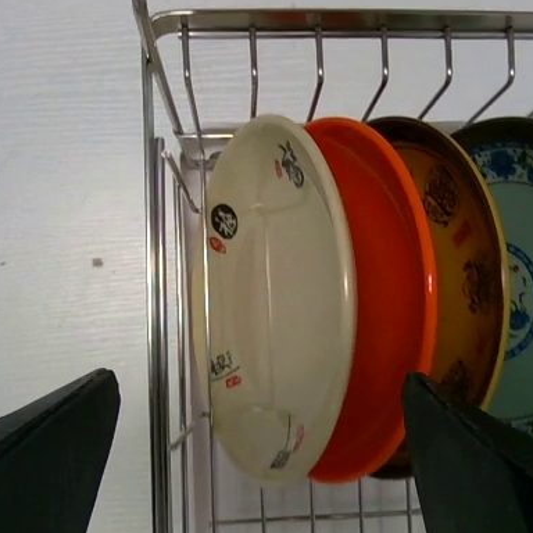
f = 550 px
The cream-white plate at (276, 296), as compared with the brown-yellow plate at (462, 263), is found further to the left in the image.
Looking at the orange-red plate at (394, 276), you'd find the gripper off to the left in this shot.
